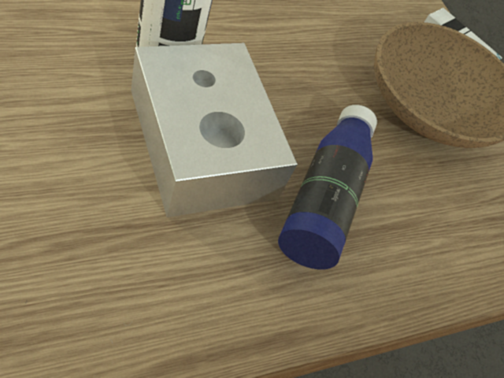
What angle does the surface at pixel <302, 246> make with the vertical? 0°.
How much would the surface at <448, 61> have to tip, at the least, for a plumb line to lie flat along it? 48°.
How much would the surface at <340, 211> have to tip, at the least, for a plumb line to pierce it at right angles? 22°.
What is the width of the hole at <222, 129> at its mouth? 3 centimeters.
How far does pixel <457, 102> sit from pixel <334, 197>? 23 centimeters.
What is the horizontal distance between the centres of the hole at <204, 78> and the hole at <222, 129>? 5 centimeters.
